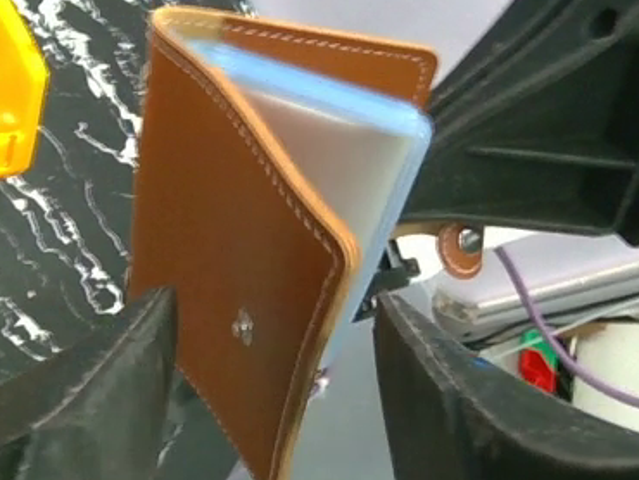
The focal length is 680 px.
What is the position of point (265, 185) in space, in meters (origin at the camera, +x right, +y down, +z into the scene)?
(-0.011, -0.011, 0.138)

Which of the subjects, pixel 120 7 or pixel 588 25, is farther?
pixel 120 7

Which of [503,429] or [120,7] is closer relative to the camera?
[503,429]

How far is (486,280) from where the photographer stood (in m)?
0.831

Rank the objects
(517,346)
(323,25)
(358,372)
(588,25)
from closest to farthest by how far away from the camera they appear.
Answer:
1. (588,25)
2. (358,372)
3. (323,25)
4. (517,346)

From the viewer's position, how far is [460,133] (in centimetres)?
18.8

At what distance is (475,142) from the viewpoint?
0.629ft

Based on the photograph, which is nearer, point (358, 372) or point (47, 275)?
point (47, 275)

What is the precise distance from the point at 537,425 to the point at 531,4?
147 millimetres

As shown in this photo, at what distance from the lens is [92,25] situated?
52.6cm

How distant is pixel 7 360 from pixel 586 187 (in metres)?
0.330

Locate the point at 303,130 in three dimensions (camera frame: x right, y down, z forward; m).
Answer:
(-0.004, -0.025, 0.153)

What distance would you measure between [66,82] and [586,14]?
0.406 m

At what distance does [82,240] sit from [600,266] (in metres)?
0.555

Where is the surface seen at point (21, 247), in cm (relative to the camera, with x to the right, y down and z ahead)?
(-18.8, 0.5, 41.7)

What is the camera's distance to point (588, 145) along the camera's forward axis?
198 mm

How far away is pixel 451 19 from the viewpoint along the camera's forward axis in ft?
2.219

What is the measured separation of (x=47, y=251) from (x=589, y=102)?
351 mm

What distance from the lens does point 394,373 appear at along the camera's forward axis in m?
0.121

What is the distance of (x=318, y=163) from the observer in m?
0.156

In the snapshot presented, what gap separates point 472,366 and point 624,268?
2.308ft

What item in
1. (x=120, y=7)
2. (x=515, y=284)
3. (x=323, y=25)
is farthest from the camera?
(x=515, y=284)

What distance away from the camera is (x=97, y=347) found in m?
0.103
